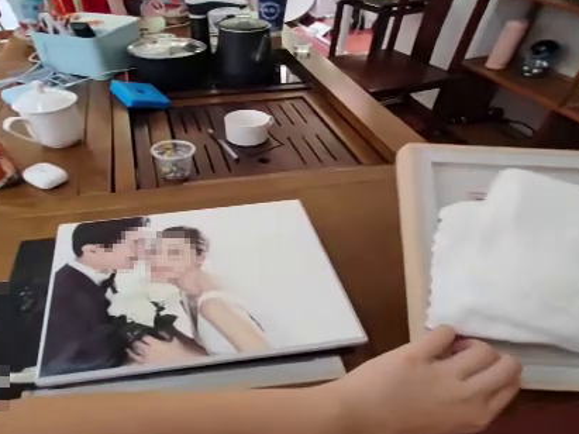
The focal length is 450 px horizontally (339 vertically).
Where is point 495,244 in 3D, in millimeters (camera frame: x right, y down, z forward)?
(153, 27, 370)

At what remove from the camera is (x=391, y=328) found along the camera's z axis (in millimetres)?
436

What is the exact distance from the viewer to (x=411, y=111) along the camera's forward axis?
2.230m

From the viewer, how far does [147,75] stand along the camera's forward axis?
98.3 centimetres

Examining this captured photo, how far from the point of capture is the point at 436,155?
1.382 feet

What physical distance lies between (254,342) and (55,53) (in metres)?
0.912

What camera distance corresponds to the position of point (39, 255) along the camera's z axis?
435 mm

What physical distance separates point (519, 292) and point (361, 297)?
0.483ft

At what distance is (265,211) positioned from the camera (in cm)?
47.5

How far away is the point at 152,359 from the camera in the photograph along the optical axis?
0.339 meters

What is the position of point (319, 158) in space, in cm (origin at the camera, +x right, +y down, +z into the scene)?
(4.7, -13.3, 77.6)

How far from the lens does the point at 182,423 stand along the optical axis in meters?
0.253

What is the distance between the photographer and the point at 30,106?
63.3 cm

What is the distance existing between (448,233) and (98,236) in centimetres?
32.1

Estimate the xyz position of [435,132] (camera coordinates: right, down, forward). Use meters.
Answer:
(0.629, -0.498, 2.095)

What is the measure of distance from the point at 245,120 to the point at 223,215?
1.171ft
